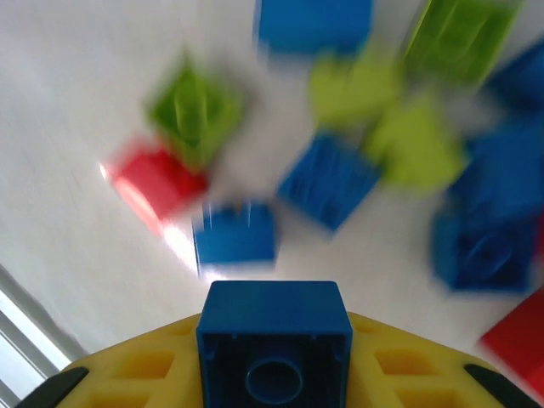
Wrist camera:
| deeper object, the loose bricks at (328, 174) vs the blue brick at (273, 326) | The loose bricks. |
